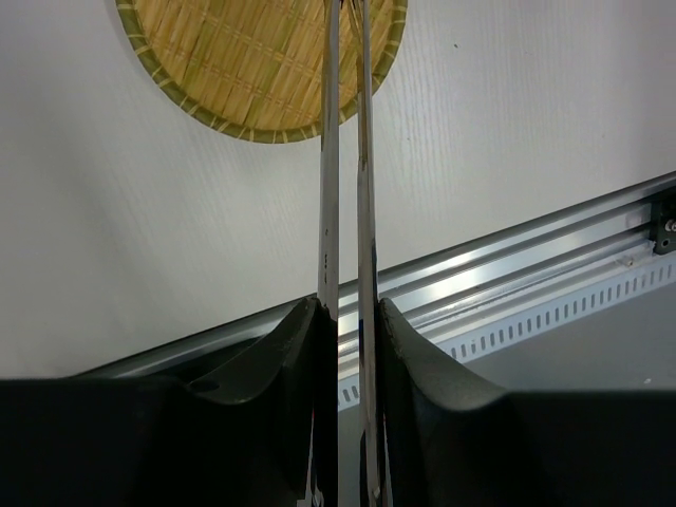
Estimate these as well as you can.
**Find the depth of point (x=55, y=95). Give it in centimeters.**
26.4cm

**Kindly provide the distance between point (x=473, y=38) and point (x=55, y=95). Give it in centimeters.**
29.5cm

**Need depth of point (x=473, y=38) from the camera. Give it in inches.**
12.2in

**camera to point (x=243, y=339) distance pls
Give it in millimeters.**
366mm

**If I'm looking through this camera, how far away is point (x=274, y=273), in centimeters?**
35.0cm

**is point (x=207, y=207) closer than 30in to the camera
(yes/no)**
yes

